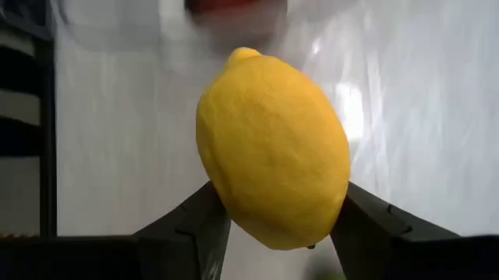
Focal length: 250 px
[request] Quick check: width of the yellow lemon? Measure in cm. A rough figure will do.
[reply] 6 cm wide.
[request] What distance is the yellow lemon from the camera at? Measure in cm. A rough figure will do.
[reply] 7 cm from the camera.
